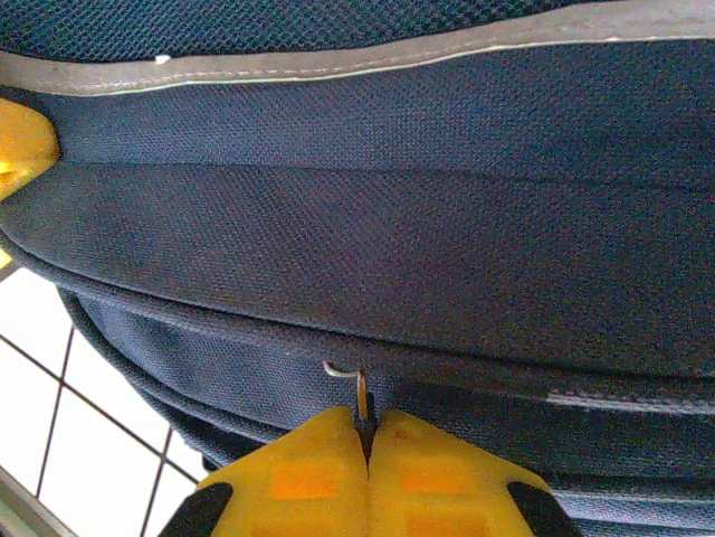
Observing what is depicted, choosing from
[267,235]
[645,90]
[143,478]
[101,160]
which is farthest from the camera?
[143,478]

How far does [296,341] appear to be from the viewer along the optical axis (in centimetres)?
9.1

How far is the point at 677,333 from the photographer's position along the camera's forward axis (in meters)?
0.07

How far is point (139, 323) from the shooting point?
128mm

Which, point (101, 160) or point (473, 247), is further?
point (101, 160)

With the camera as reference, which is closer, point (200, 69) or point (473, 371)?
point (473, 371)

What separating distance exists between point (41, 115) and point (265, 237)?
0.08 metres

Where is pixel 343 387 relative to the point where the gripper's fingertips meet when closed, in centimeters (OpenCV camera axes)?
(-0.5, -0.6, 1.6)

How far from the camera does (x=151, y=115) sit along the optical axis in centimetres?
11.1

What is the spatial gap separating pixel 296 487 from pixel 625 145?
82 mm

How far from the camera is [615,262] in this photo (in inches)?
3.16

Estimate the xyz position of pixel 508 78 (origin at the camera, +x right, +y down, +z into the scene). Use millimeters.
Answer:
(28, -35, 80)

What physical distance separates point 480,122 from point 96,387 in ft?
0.99

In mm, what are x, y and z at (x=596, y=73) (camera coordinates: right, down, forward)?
(41, -34, 75)

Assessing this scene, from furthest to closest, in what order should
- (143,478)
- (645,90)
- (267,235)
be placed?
(143,478) → (267,235) → (645,90)

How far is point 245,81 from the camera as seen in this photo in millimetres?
99

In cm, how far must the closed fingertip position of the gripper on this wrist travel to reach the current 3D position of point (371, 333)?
2.4

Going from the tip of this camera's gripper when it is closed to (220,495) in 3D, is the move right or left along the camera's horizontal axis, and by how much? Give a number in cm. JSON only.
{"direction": "left", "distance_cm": 2.1}

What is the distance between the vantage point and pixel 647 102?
75 mm

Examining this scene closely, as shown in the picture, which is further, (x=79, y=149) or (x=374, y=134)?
(x=79, y=149)

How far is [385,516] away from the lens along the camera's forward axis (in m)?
0.06

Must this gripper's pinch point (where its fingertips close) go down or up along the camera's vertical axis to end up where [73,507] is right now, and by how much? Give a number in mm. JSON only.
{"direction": "down", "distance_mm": 131}

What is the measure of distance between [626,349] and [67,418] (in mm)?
348

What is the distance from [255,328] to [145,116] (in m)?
0.06

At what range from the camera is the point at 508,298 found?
83 millimetres

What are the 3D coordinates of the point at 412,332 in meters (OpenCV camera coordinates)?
(0.011, 0.011, 0.084)

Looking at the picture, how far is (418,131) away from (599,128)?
1.29 inches
